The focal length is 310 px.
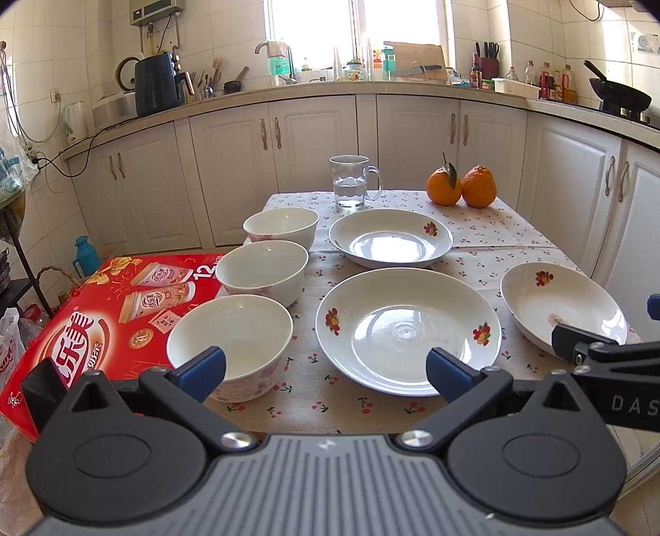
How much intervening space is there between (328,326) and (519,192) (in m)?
1.495

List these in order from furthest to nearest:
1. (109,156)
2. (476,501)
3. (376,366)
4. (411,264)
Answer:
(109,156), (411,264), (376,366), (476,501)

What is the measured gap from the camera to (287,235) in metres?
0.397

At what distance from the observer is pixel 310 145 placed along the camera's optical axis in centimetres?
124.2

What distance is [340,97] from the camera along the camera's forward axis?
112.1cm

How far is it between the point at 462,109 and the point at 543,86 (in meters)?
0.632

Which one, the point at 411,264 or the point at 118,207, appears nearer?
the point at 411,264

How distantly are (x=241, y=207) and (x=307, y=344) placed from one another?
1.226 meters

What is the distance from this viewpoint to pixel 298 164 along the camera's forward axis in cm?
129.0

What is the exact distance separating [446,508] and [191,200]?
1555 millimetres

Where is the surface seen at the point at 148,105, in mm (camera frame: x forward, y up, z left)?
(1091, 804, 834)

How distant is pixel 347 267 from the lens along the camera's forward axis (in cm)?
42.2

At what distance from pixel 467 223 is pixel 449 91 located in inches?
34.88

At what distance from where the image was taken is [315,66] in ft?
4.778

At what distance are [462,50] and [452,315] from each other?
182.1 cm

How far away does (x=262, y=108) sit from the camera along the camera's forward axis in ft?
3.749

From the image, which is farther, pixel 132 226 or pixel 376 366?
pixel 132 226

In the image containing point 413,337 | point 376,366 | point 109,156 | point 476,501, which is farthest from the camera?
point 109,156

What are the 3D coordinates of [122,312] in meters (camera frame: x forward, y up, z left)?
(0.407, -0.055, 0.323)

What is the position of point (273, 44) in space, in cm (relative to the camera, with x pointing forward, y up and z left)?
(120.0, 116.6, 26.8)

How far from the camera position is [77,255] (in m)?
1.183

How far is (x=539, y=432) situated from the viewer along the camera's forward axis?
0.165 feet

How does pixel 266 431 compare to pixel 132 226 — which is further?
pixel 132 226
